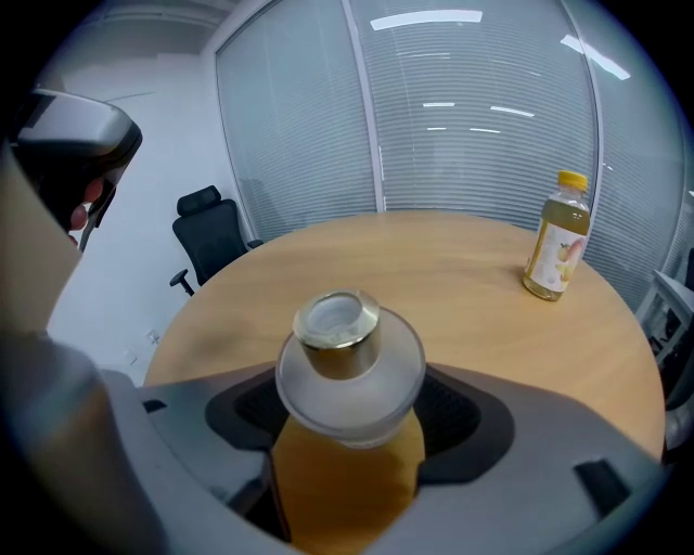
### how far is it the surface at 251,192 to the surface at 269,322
124.6 cm

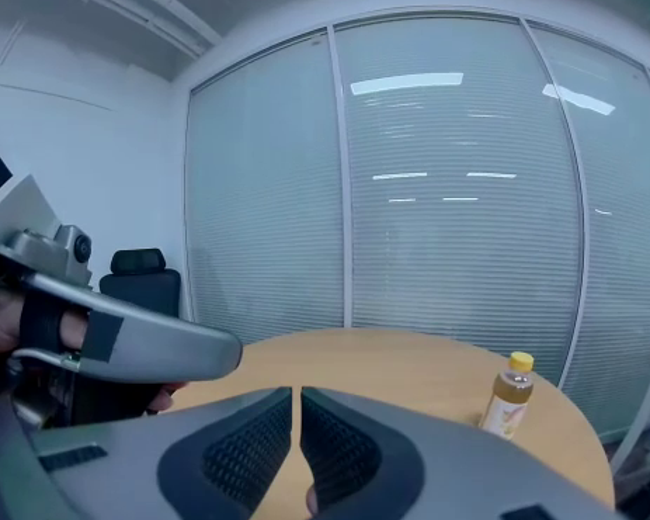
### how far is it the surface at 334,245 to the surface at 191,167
109.8 cm

